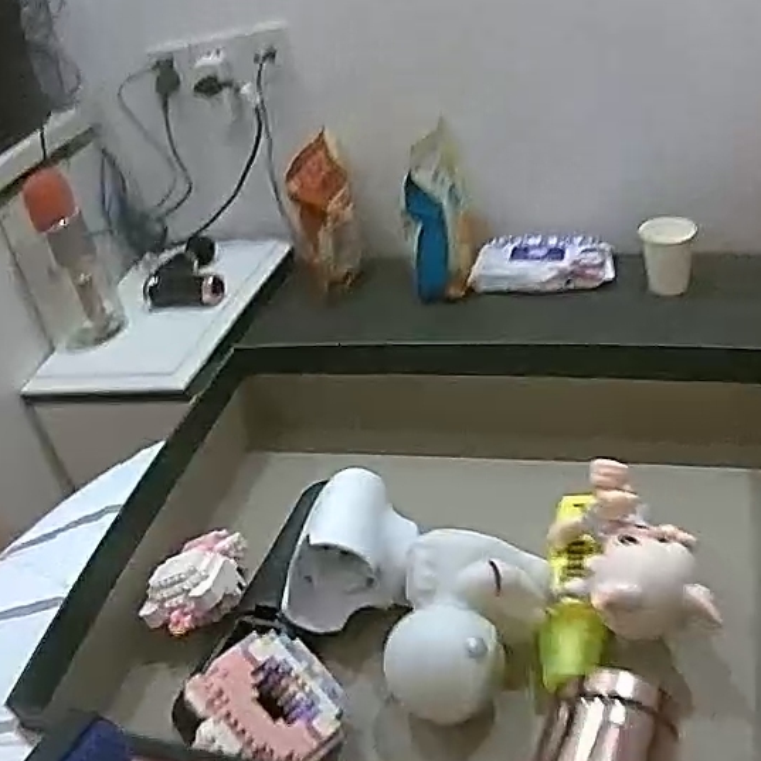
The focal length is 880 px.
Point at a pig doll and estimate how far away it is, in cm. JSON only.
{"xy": [637, 585], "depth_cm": 29.9}
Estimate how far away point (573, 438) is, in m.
0.436
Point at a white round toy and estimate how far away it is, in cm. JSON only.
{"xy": [445, 656], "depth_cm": 29.7}
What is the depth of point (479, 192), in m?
1.240
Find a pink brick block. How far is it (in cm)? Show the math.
Position in the image: (275, 703)
Endpoints: (187, 680), (343, 711)
Span in pixels = sqrt((343 - 187)^2 + (711 - 680)^2) = 159 px
True span ≈ 5.8 cm
Distance from the camera = focal length * true span / span in pixels = 880 * 5.8 / 159 = 32.1 cm
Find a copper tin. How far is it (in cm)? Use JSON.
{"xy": [594, 748], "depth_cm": 26.4}
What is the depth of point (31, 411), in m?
1.154
